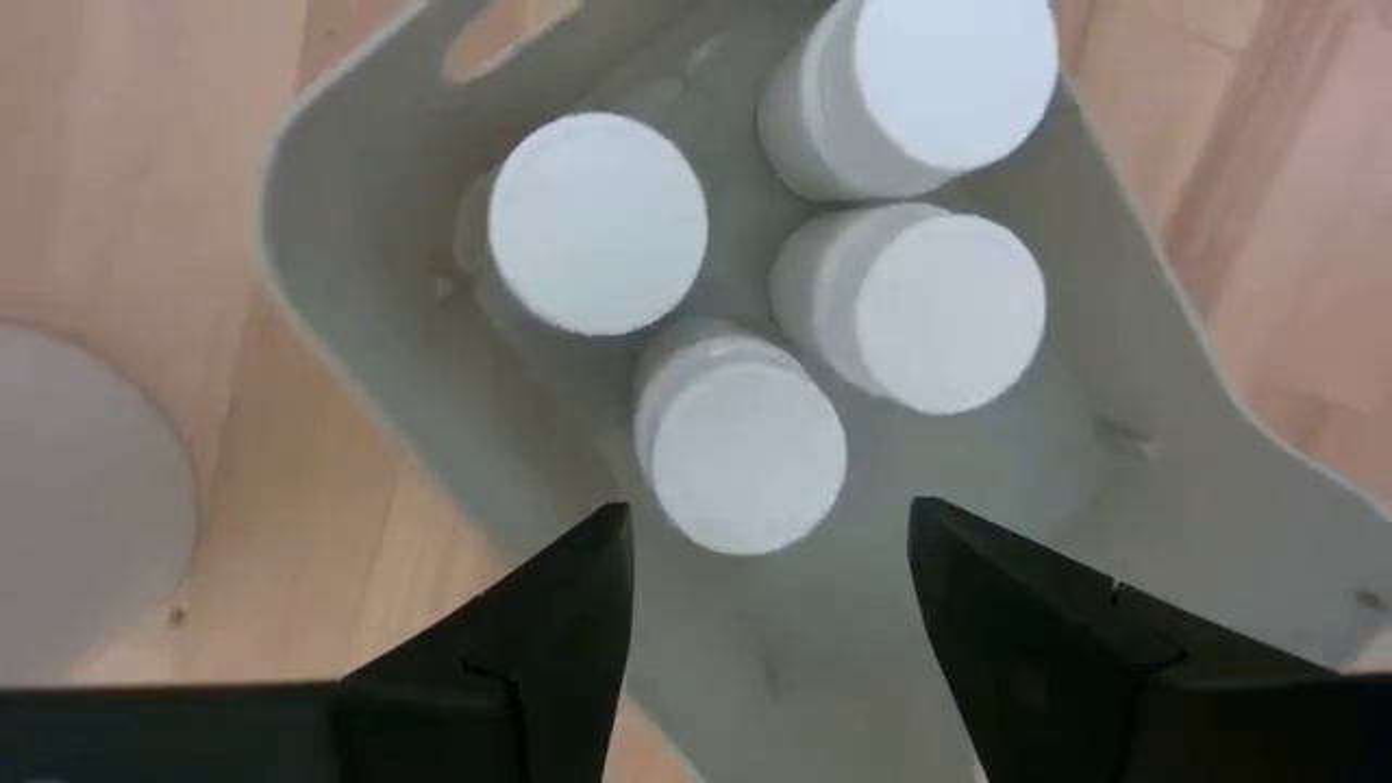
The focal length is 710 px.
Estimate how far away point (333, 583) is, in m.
0.209
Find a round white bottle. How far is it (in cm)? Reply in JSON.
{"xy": [910, 303], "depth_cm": 13.3}
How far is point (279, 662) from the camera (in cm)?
21.3
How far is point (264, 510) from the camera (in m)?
0.203
